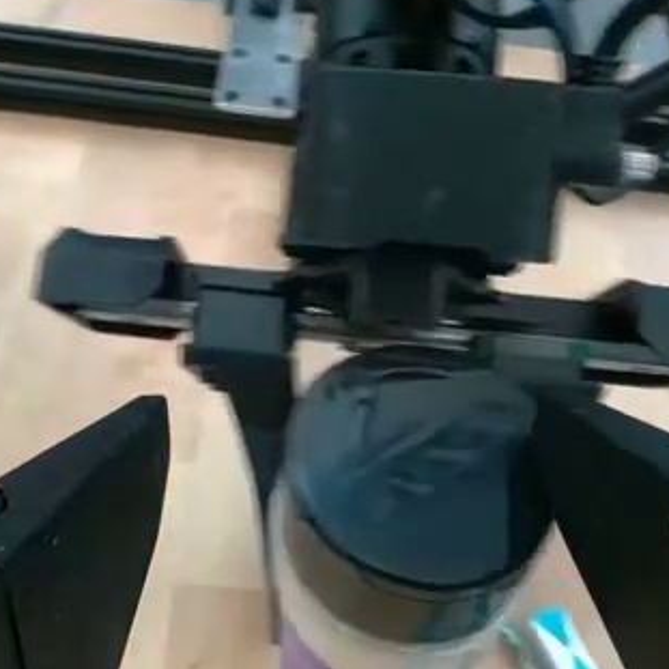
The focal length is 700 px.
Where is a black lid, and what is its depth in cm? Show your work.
Pixel: (411, 470)
Opposite edges: (287, 468), (532, 468)
Size in pixels = 532 − 287 = 245 px
Actual size ≈ 3.8 cm
Depth = focal length × actual size ÷ size in pixels = 700 × 3.8 ÷ 245 = 10.9 cm
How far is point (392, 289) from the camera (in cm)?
16.4
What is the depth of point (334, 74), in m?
0.13
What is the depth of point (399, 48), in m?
0.18
